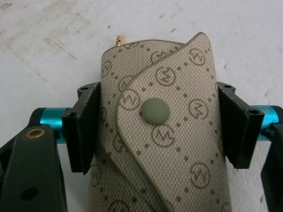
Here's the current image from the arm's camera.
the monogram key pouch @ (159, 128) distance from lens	71 mm
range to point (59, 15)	137 mm
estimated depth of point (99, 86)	93 mm
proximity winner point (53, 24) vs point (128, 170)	point (128, 170)
